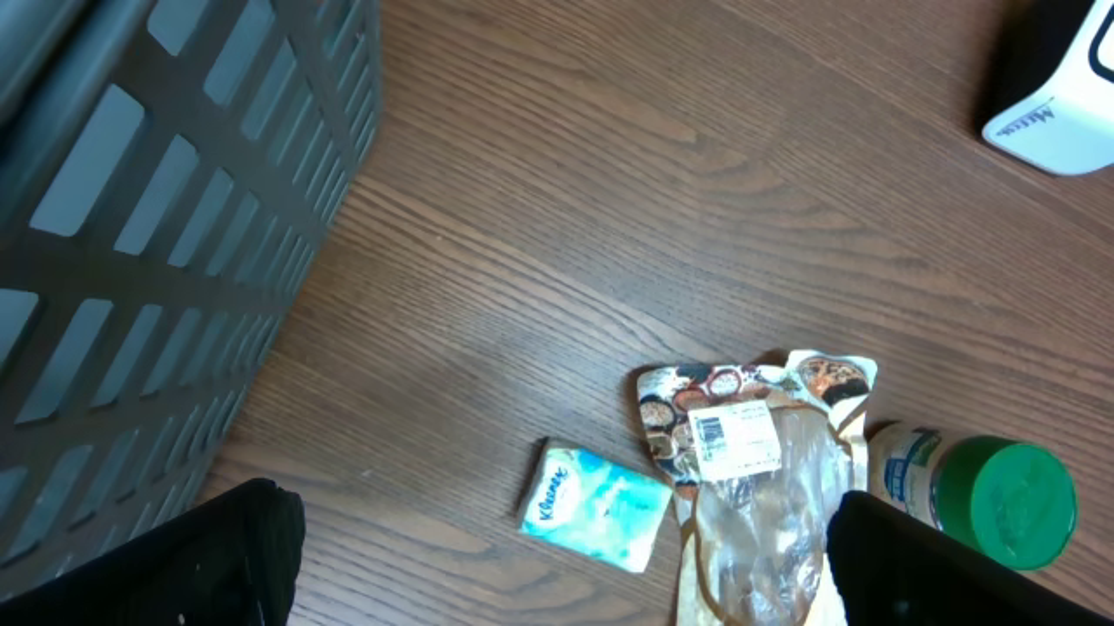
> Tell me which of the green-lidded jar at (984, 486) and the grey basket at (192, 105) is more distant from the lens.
The green-lidded jar
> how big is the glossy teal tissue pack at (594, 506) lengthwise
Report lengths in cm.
7.5cm
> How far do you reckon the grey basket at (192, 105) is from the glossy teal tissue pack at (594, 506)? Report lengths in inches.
10.2in
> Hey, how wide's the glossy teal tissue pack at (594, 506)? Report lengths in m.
0.052m
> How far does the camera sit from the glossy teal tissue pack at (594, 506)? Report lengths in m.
0.309m
